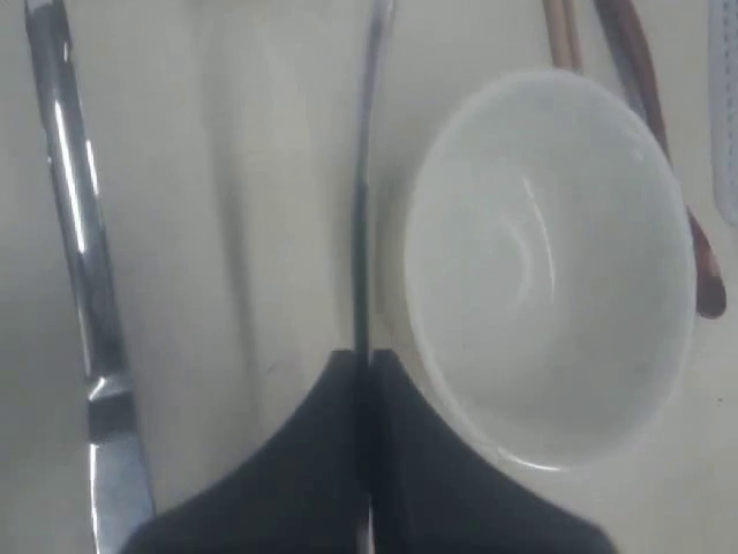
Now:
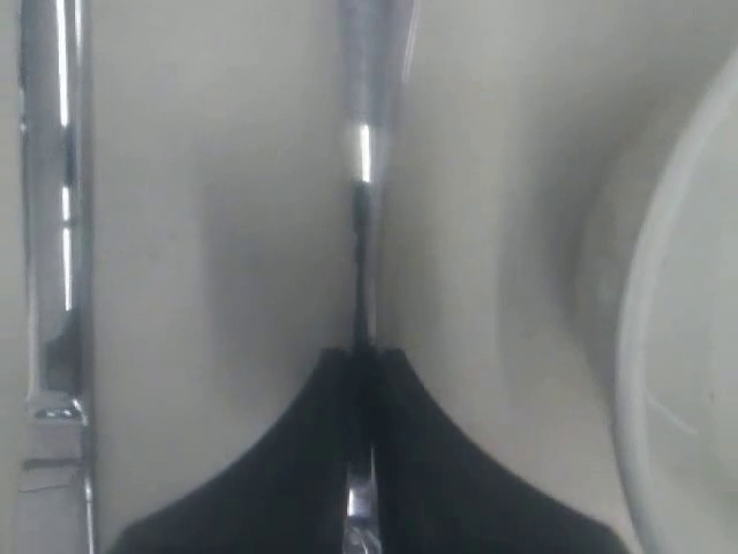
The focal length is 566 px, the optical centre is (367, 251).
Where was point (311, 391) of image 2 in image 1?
on the gripper
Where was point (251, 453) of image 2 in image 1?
on the gripper
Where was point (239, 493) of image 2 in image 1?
on the gripper
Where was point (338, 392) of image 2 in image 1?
on the gripper
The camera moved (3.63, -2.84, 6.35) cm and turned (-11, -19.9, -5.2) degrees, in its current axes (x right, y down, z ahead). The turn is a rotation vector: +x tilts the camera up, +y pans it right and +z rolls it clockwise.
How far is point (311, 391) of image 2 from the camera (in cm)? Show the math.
In image 1: it moves with the camera, so can't triangulate
Depth ≈ 9.5 cm
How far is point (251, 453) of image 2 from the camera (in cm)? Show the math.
In image 1: it moves with the camera, so can't triangulate
Depth ≈ 7.5 cm
